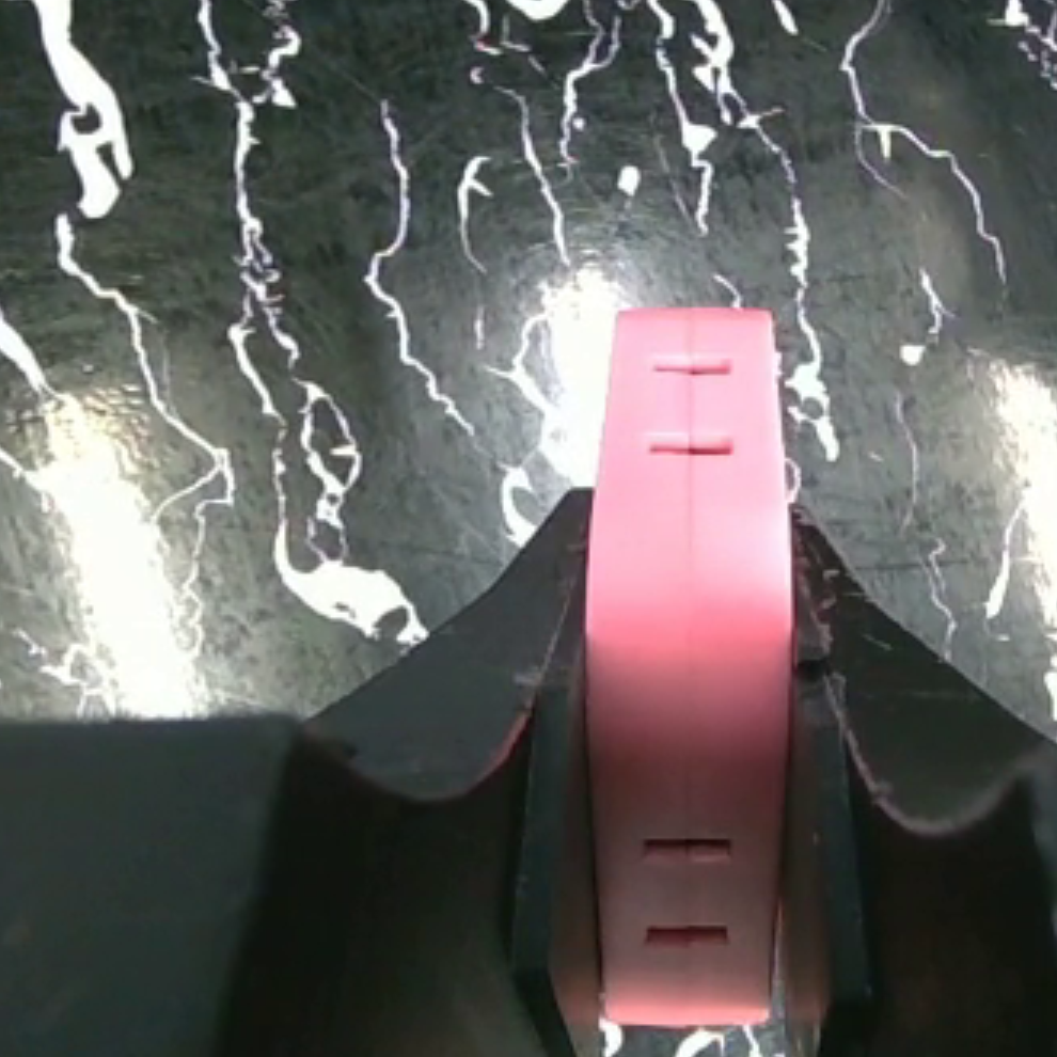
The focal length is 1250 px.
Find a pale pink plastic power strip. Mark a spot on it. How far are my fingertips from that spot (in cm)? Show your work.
Where the fingertips would meet: at (696, 532), depth ≈ 14.9 cm
Pale pink plastic power strip: at (690, 552), depth ≈ 10.2 cm
Forward = object depth − fingertip depth = 10.2 − 14.9 = -4.7 cm
Right of the fingertips ≈ 0.0 cm
Down from the fingertips ≈ -0.4 cm
Total distance = √(forward² + right² + down²) = √((-4.7)² + 0.0² + (-0.4)²) = 4.7 cm
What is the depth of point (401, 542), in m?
0.304
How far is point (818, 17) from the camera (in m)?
0.325
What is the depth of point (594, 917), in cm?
11.1
